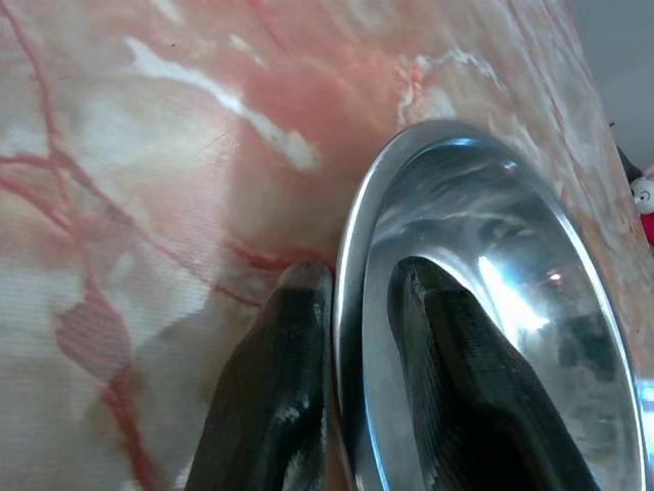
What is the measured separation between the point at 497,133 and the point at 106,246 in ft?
0.857

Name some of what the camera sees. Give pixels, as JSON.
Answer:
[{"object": "bowl", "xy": [491, 308]}]

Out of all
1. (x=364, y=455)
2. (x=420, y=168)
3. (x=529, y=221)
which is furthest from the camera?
(x=529, y=221)

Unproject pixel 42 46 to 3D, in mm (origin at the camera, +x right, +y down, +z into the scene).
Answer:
(-76, -52, 109)

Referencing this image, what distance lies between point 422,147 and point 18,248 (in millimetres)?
111

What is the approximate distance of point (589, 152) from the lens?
1.453 ft

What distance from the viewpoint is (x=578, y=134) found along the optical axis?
1.436ft

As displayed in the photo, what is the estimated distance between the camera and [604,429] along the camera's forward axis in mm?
175

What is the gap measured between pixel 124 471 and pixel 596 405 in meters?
0.185

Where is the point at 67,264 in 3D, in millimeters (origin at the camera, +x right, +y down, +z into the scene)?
(-61, 4, 96)

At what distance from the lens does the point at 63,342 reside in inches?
3.54

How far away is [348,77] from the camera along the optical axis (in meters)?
0.191

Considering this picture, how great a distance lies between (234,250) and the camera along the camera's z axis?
12.4 centimetres

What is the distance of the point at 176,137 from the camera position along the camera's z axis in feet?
0.408

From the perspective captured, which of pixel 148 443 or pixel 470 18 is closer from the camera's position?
pixel 148 443

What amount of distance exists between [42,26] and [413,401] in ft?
0.435

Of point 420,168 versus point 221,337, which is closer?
point 221,337

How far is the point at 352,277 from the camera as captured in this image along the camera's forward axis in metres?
0.092
